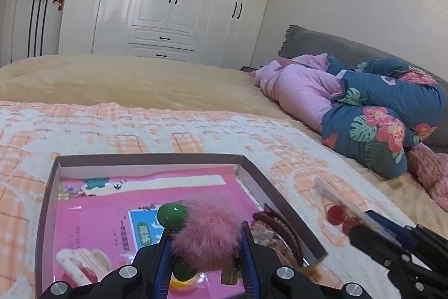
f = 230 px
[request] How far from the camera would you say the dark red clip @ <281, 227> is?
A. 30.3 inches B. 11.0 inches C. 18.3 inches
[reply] B
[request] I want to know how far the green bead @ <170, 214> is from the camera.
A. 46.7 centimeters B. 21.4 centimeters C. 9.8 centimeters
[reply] C
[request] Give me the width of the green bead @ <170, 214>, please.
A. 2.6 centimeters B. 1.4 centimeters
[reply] B
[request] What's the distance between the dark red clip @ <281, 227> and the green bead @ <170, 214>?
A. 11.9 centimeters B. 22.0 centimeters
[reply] B
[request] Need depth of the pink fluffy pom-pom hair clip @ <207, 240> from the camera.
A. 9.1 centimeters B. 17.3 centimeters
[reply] A
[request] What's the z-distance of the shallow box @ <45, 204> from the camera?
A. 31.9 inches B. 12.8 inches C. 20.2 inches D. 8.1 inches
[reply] D
